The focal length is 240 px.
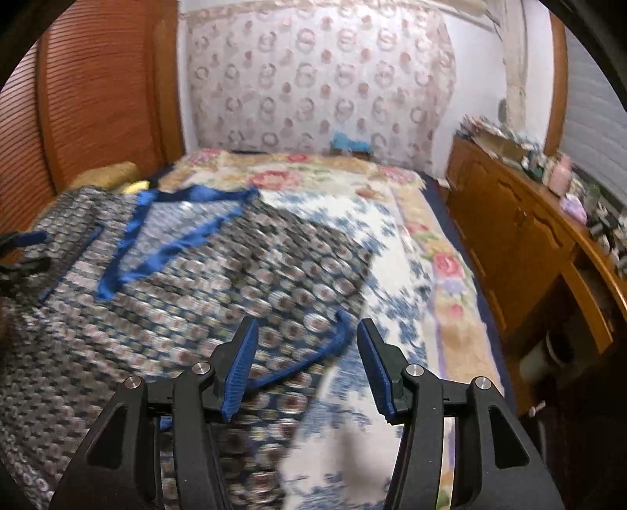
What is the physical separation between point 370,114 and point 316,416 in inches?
80.68

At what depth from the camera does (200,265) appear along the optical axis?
23.3 centimetres

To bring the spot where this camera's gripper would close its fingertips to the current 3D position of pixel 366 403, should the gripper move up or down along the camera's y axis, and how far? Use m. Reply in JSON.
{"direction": "down", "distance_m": 0.064}

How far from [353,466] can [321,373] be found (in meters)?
0.07

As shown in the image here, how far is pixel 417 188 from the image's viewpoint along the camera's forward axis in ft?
3.64

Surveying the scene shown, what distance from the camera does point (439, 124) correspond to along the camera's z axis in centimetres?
156.8

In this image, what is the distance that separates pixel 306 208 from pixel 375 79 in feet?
6.03

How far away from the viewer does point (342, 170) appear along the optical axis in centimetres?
120.9

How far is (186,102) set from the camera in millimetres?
1728

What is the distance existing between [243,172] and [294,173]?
269 mm

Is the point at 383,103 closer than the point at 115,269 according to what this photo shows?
No

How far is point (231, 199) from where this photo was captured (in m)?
0.34

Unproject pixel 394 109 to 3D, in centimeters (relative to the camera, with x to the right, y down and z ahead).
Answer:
(70.1, -120.6, 157.5)

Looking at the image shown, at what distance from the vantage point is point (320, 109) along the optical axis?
1705 millimetres

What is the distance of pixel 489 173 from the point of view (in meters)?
1.12

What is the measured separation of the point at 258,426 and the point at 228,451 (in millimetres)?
26

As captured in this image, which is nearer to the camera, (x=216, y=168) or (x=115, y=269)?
(x=115, y=269)

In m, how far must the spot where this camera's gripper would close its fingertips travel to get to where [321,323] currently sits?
0.06

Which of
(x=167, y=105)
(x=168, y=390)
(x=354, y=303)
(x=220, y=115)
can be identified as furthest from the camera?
(x=220, y=115)

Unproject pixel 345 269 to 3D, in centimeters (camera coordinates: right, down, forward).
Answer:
(3.8, 0.9, 23.9)

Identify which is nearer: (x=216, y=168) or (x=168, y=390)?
(x=168, y=390)

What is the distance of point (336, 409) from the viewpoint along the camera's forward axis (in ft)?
0.46

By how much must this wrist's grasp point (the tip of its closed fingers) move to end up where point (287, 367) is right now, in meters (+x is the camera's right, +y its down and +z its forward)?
(-0.015, 0.038, 0.027)

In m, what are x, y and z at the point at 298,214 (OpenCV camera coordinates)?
(-0.013, -0.063, 0.325)

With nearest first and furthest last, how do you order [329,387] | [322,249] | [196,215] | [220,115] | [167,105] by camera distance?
[329,387] < [322,249] < [196,215] < [167,105] < [220,115]

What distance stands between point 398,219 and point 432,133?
1.37m

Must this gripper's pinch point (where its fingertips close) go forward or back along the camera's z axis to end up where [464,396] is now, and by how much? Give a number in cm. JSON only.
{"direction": "back", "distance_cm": 7.0}
